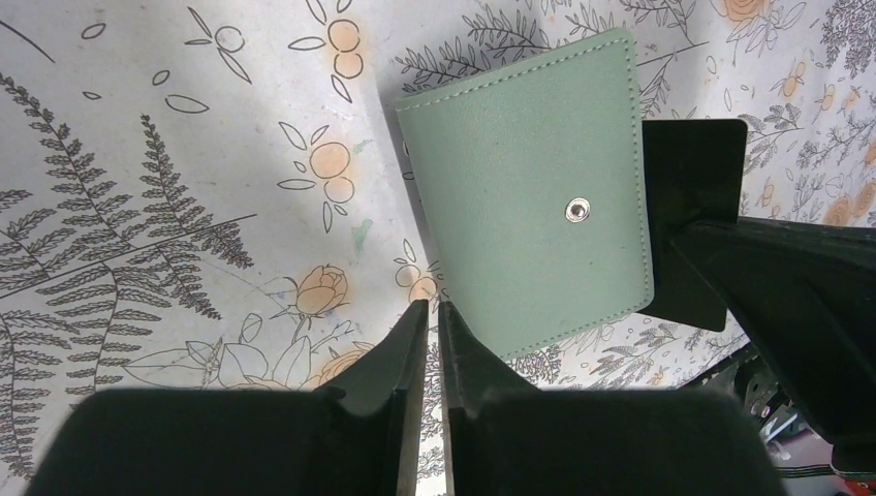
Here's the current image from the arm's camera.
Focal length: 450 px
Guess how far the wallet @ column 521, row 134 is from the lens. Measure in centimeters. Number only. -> 13.6
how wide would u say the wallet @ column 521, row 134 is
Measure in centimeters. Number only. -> 7.5
